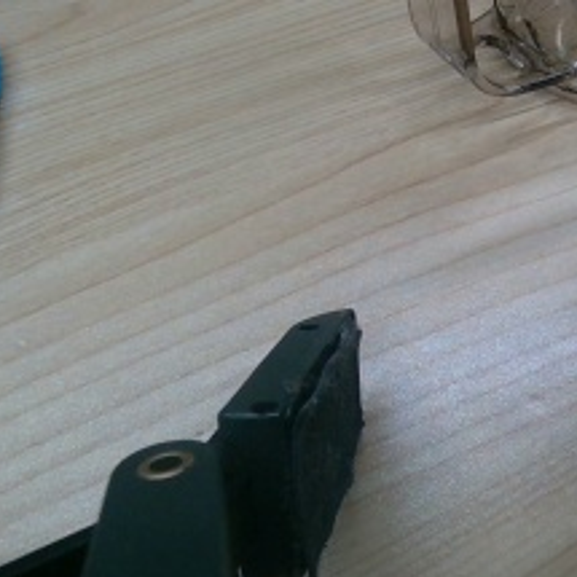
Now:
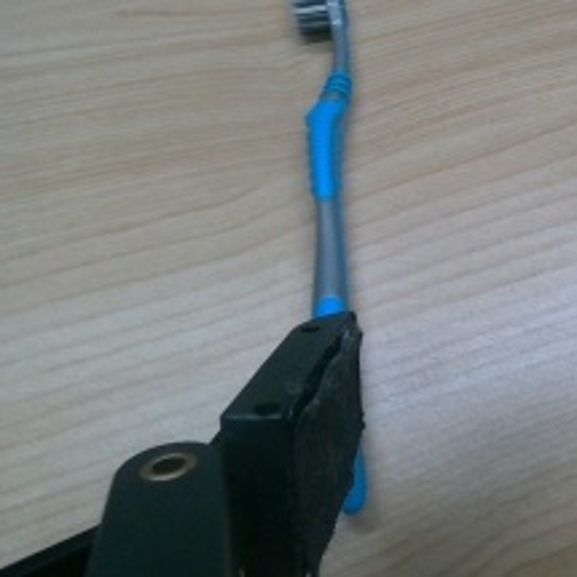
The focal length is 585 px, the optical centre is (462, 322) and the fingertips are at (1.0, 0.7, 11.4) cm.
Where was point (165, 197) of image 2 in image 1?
out of view
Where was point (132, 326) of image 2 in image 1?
out of view
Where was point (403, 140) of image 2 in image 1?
[51, 246]
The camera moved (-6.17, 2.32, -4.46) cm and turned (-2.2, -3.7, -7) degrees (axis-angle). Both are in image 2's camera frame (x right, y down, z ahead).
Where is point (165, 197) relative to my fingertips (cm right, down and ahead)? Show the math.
Match in image 1: out of view, so can't triangulate
Depth ~ 16.5 cm
Right of the camera = (x - centre x) * depth / focal length = (165 - 462) * 16.5 / 585 = -8.4 cm
Down from the camera = (y - centre y) * depth / focal length = (197 - 322) * 16.5 / 585 = -3.5 cm
Offset = (right, down, depth) - fingertips = (-8.4, -3.5, 16.5) - (1.0, 0.7, 11.4) = (-9.4, -4.2, 5.1) cm
Between the fingers? no
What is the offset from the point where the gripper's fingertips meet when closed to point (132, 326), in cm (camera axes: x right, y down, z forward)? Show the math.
Match in image 1: out of view, so can't triangulate
Depth ~ 14.6 cm
Right of the camera = (x - centre x) * depth / focal length = (132 - 462) * 14.6 / 585 = -8.2 cm
Down from the camera = (y - centre y) * depth / focal length = (326 - 322) * 14.6 / 585 = 0.1 cm
Offset = (right, down, depth) - fingertips = (-8.2, 0.1, 14.6) - (1.0, 0.7, 11.4) = (-9.2, -0.6, 3.2) cm
Between the fingers? no
